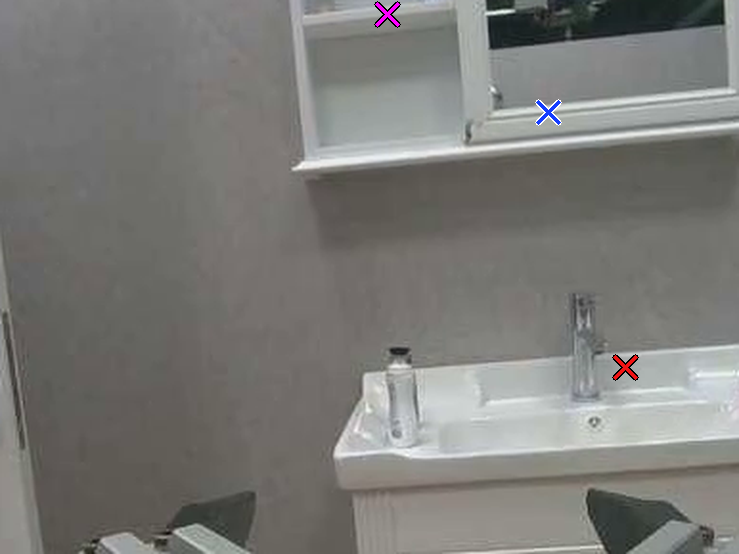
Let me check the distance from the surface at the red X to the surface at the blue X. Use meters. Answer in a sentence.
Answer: A straight line from the surface at the red X to the surface at the blue X would be 0.47 m long.
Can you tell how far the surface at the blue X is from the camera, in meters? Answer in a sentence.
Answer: The z-distance from the camera to the surface at the blue X is 1.24 m.
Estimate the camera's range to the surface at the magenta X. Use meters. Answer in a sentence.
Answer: Relative to the camera, the surface at the magenta X sits at a depth of 1.29 m.
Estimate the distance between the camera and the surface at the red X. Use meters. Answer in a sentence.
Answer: The estimated depth of the surface at the red X from the camera is 1.34 m.
